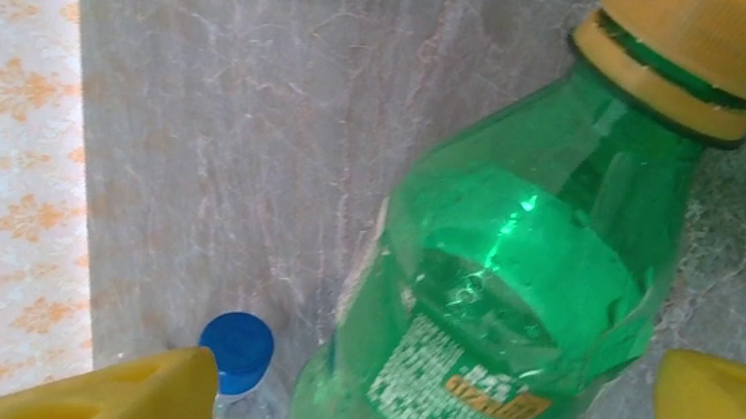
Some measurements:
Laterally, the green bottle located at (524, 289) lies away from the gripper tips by 1.3 cm to the right.
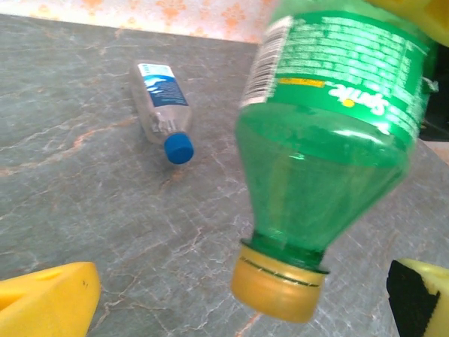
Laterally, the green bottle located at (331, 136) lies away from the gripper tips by 2.6 cm to the right.
